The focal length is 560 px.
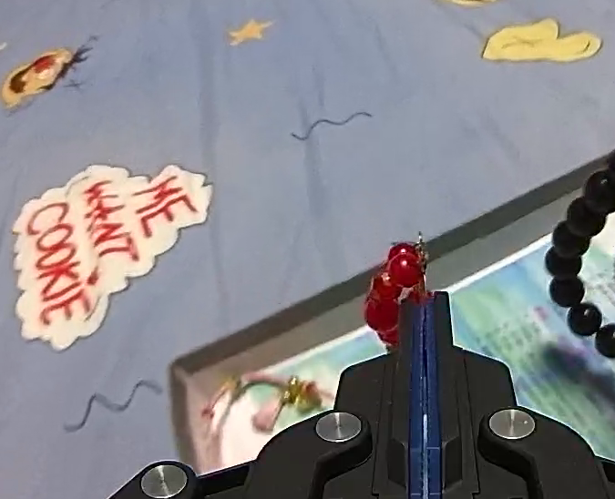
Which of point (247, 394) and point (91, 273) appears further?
point (91, 273)

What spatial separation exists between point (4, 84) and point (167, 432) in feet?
1.62

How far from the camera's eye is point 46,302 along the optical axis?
325 mm

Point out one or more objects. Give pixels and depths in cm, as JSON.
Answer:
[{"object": "cartoon-printed bed", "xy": [336, 86], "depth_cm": 41.8}]

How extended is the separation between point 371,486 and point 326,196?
0.893ft

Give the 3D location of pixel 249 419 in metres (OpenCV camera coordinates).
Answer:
(-0.029, 0.078, 0.250)

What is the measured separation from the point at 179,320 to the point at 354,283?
10.4 cm

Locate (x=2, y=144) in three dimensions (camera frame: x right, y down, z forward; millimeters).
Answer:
(-293, -86, 469)

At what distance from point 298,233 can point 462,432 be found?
246mm

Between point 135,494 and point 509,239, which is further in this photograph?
point 509,239

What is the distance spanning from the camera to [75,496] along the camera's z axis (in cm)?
23.8

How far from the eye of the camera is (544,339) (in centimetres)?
23.8

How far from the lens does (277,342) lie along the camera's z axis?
25.6 centimetres

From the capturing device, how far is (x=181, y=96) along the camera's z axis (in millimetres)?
457

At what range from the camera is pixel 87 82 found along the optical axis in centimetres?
51.4

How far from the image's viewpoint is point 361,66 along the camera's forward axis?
432 millimetres

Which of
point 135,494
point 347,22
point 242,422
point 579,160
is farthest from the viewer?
point 347,22

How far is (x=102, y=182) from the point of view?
393 millimetres
